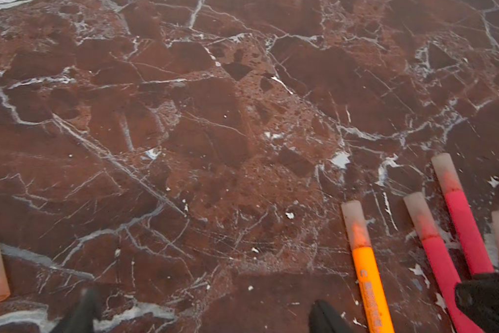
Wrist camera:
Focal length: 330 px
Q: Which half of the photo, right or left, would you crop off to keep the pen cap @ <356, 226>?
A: left
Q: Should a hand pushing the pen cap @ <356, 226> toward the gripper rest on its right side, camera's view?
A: yes
